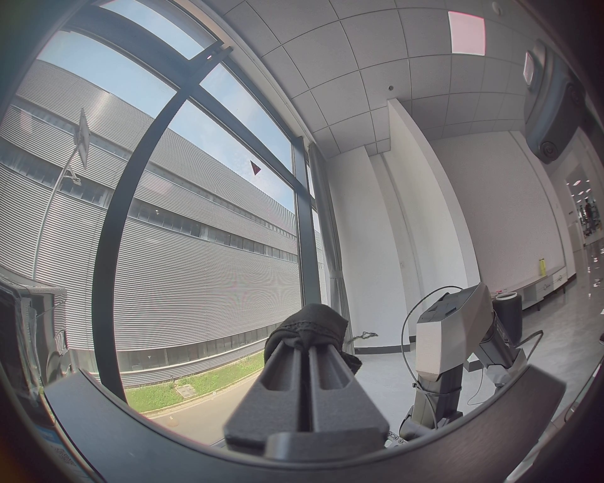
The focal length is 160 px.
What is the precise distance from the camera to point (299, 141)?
2.03m

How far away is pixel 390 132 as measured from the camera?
1989mm

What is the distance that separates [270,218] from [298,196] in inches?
23.13

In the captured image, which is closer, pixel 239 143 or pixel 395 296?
pixel 239 143

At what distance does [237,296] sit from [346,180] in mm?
2099

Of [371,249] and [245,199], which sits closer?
[245,199]

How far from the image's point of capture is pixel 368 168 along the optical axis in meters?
2.17

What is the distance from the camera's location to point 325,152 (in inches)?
93.79

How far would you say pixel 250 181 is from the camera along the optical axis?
1.11m

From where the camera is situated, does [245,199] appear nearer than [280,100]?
Yes

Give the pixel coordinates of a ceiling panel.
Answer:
[467,33]

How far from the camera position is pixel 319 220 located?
186.6 centimetres

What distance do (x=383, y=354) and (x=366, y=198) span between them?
189.0cm

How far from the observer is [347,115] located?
5.993ft

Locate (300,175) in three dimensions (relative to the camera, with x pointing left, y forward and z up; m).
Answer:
(0.034, 1.814, 0.783)

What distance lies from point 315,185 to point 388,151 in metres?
1.50

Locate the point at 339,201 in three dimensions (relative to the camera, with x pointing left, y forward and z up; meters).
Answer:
(-0.490, 2.210, 0.575)

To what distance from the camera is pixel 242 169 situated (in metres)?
1.06
